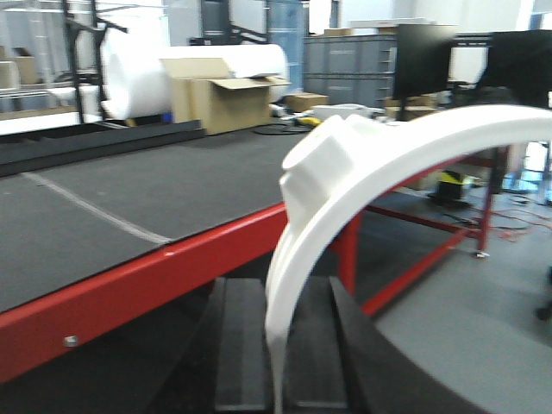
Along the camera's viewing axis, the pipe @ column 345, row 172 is 0.3 feet out.
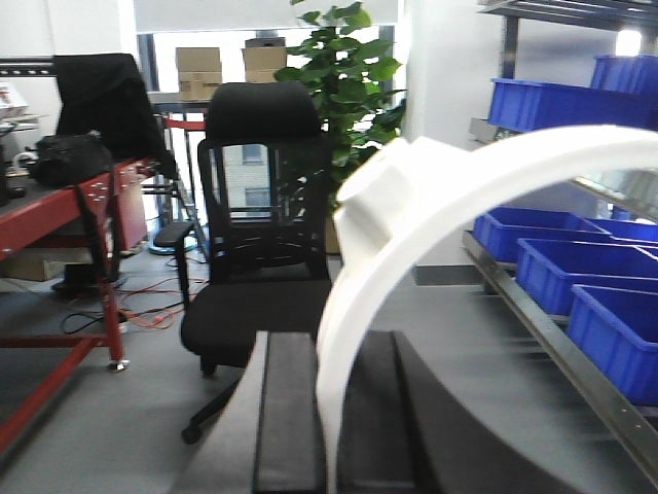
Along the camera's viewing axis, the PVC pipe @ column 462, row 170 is 0.3 feet out.
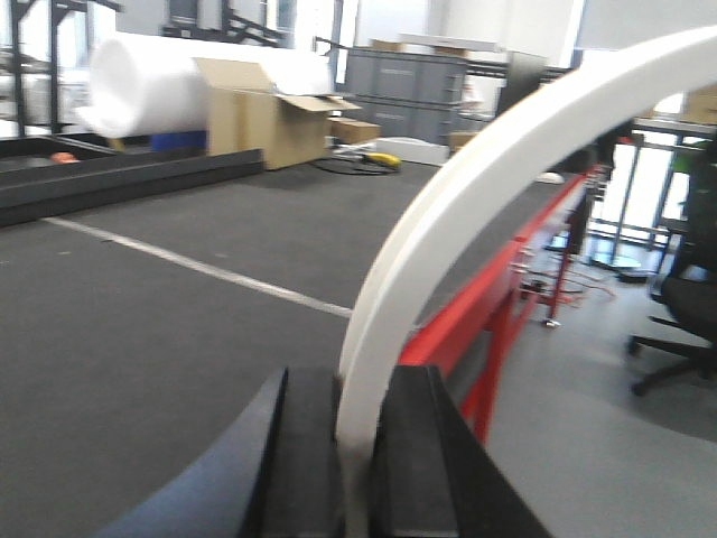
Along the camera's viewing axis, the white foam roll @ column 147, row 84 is 5.6 feet out.
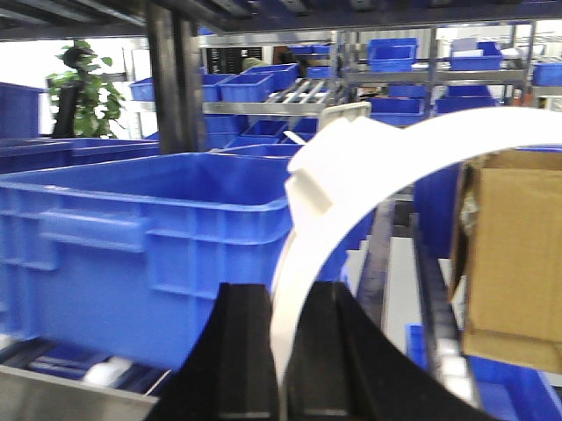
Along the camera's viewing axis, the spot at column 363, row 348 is 0.3 feet out.
